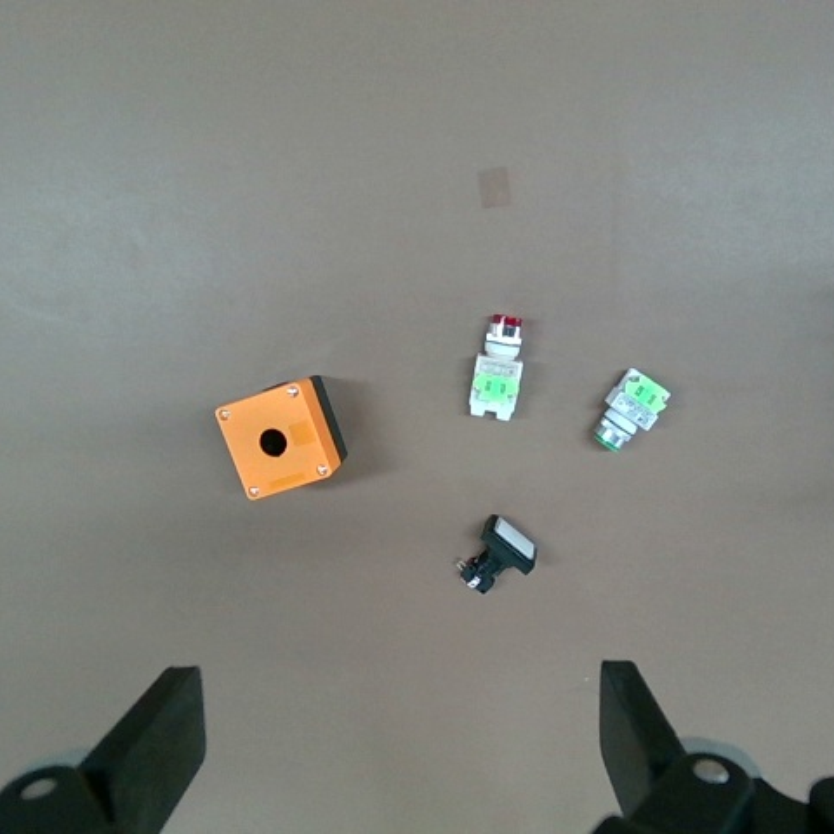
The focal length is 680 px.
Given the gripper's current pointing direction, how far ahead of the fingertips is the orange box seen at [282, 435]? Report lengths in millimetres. 369 mm along the approach axis.
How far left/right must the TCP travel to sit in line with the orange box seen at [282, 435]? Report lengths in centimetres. Roughly 12.1 cm to the left.
